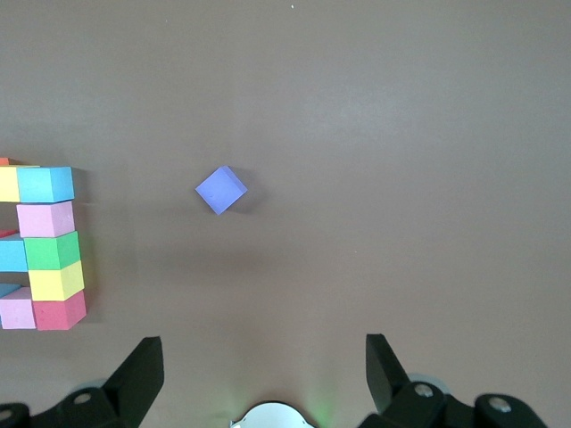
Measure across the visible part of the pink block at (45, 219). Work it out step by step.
True span ≈ 5.7 cm
Opposite edges: (45, 204), (47, 236)
Span in pixels = √((47 - 45)² + (236 - 204)²) = 32 px
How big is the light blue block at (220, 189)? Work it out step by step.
True span ≈ 6.6 cm
Opposite edges: (207, 202), (236, 176)
Span in pixels = √((236 - 207)² + (202 - 176)²) = 39 px
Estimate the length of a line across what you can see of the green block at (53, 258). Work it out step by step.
True span ≈ 5.9 cm
Opposite edges: (50, 238), (55, 270)
Span in pixels = √((55 - 50)² + (270 - 238)²) = 32 px
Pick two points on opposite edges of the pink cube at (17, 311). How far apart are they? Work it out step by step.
True span ≈ 7.4 cm
Opposite edges: (17, 289), (17, 328)
Span in pixels = 328 - 289 = 39 px
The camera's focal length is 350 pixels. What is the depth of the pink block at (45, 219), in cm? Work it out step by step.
Depth = focal length · true span / span in pixels = 350 · 5.7 / 32 = 62.3 cm
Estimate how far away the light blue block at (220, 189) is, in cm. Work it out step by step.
Depth = focal length · true span / span in pixels = 350 · 6.6 / 39 = 59.2 cm
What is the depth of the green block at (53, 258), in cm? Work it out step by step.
Depth = focal length · true span / span in pixels = 350 · 5.9 / 32 = 64.5 cm
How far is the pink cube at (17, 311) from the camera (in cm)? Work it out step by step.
Depth = focal length · true span / span in pixels = 350 · 7.4 / 39 = 66.4 cm
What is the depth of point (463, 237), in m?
0.65
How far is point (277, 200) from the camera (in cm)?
65.0
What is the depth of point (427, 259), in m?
0.66
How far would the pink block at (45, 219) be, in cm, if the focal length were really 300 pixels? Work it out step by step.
Depth = focal length · true span / span in pixels = 300 · 5.7 / 32 = 53.4 cm
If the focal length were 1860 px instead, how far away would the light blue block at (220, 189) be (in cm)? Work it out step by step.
Depth = focal length · true span / span in pixels = 1860 · 6.6 / 39 = 314.8 cm
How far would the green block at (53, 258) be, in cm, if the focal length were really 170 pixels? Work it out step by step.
Depth = focal length · true span / span in pixels = 170 · 5.9 / 32 = 31.3 cm
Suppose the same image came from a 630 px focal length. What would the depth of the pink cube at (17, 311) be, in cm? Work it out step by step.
Depth = focal length · true span / span in pixels = 630 · 7.4 / 39 = 119.5 cm
